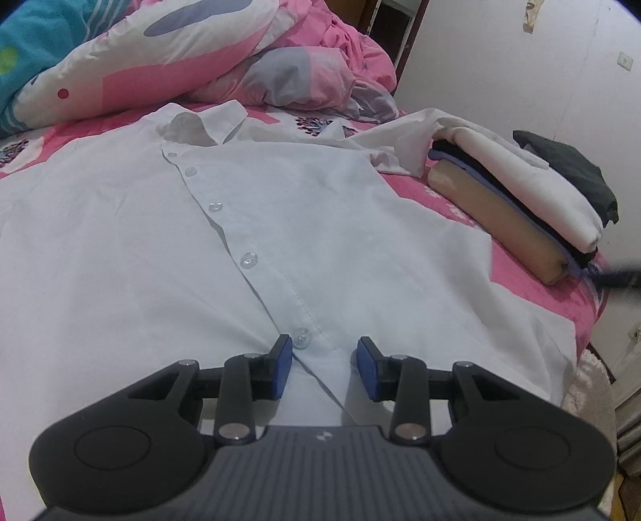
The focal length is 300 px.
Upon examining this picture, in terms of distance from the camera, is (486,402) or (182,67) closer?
(486,402)

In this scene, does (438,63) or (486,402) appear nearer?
(486,402)

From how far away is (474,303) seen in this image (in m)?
0.20

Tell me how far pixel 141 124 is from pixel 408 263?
0.40m

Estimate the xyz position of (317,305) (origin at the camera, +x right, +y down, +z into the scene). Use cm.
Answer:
(-0.4, 1.8, 17.9)

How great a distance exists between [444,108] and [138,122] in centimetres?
197.6

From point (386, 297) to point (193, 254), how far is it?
133 mm

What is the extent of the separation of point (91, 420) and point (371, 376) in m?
0.10

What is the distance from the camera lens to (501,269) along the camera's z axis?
0.972 feet

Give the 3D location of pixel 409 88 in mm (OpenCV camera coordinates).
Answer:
(660, -1434, 1906)

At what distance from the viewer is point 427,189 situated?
0.42m

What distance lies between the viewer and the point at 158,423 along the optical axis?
0.193 ft

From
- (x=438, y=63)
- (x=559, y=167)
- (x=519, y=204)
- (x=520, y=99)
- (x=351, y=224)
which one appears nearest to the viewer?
(x=351, y=224)

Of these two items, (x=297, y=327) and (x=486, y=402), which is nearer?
(x=486, y=402)

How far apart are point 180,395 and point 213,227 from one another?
0.545 feet

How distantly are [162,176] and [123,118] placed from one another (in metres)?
0.27

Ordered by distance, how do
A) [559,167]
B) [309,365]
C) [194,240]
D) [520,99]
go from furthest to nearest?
[520,99], [559,167], [194,240], [309,365]

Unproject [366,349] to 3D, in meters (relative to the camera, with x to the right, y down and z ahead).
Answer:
(0.020, 0.034, 0.134)

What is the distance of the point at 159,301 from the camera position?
6.06 inches

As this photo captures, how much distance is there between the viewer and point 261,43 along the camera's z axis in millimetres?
448

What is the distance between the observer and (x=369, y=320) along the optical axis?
0.18 meters

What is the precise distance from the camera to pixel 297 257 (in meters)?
0.21

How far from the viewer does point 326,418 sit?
0.13 meters
